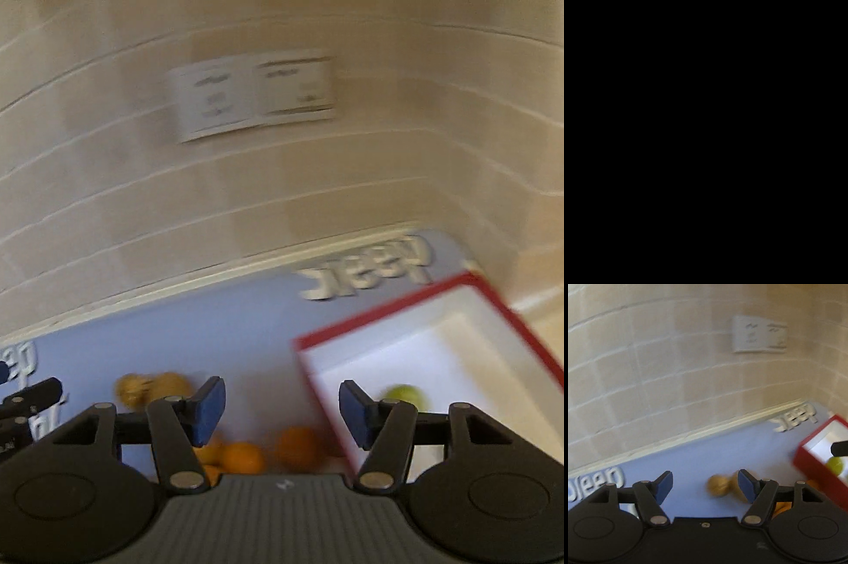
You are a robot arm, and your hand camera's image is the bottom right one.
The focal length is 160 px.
The point at (723,425) or the blue mat at (704,454): which one is farther away from the camera? Tell me briefly.
The point at (723,425), it's more distant.

From the point at (837,397), how far is the blue mat at (704,454)? Roughly is fine. Tell me briefly.
It's about 17 inches.

Figure out whether the point at (670,388) or the point at (837,397) is nearer the camera. Tell me briefly.
The point at (670,388) is the nearer one.

depth from camera for the point at (800,453)
Roughly is fine. Tell me briefly.
Depth: 11 inches.

Check if the point at (569,425) is closer to camera than the point at (706,442). Answer yes or no.
Yes.

Compute the depth of the point at (715,377) in camera coordinates. Roughly is fine. Tell me briefly.
It's about 13 inches away.

